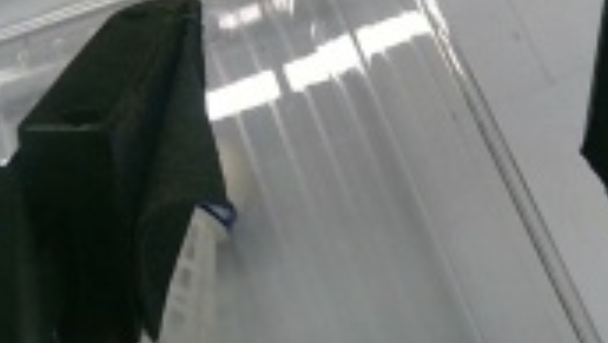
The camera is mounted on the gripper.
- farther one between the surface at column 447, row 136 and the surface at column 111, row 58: surface at column 447, row 136
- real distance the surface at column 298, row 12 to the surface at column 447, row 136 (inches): 2.3
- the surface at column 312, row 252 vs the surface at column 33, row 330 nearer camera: surface at column 33, row 330
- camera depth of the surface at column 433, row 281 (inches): 8.2
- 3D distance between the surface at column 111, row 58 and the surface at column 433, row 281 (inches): 5.4
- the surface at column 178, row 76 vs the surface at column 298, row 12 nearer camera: surface at column 178, row 76
